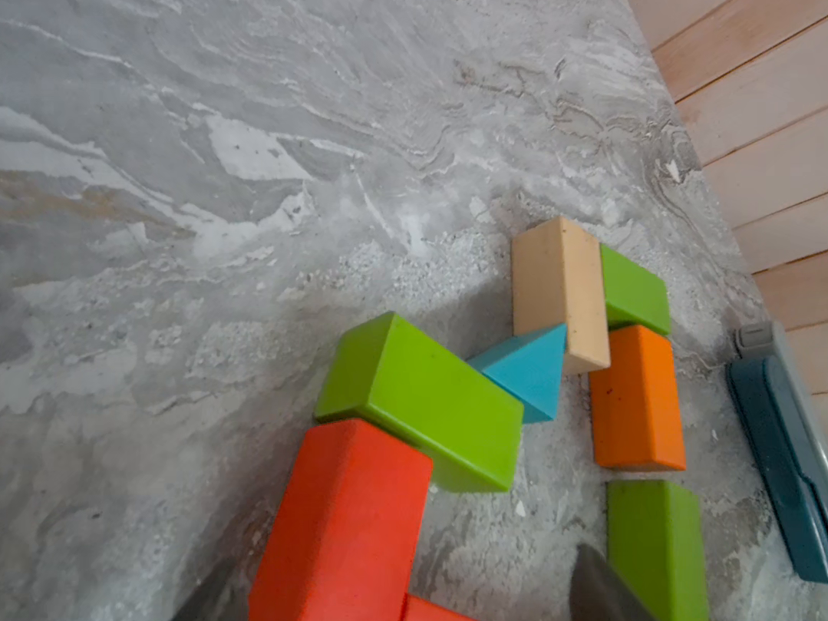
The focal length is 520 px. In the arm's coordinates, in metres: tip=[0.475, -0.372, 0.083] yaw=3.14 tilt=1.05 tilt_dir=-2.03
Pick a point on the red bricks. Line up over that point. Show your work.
Red bricks: at (339, 556)
Where the gripper would land: (325, 562)
Error right in the picture ≈ 0.003 m
Error up in the picture ≈ 0.001 m
Picture right, in the arm's axes = (cos(yaw), sin(yaw)) = (cos(3.14), sin(3.14)) = (-1.000, 0.002)
Picture up, in the arm's axes = (-sin(yaw), cos(yaw)) = (-0.002, -1.000)
Move = error right * picture right + error up * picture up = 0.003 * (-1.000, 0.002) + 0.001 * (-0.002, -1.000) = (-0.003, -0.001) m
New position = tip + move = (0.475, -0.372) + (-0.003, -0.001) = (0.472, -0.373) m
Length of the move = sqrt((-0.003)^2 + (-0.001)^2) = 0.003 m
Lined up before the move (within 0.02 m)? 0.003 < 0.02, so yes
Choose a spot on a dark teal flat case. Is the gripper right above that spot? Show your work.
Dark teal flat case: at (783, 450)
Where the gripper would land: (325, 562)
Error right in the picture ≈ 0.350 m
Error up in the picture ≈ 0.048 m
Picture right, in the arm's axes = (cos(yaw), sin(yaw)) = (cos(3.14), sin(3.14)) = (-1.000, 0.002)
Picture up, in the arm's axes = (-sin(yaw), cos(yaw)) = (-0.002, -1.000)
Move = error right * picture right + error up * picture up = 0.350 * (-1.000, 0.002) + 0.048 * (-0.002, -1.000) = (-0.350, -0.047) m
New position = tip + move = (0.475, -0.372) + (-0.350, -0.047) = (0.125, -0.419) m
Length of the move = sqrt((-0.350)^2 + (-0.047)^2) = 0.353 m
Lined up (within 0.02 m)? 0.353 >= 0.02, so no
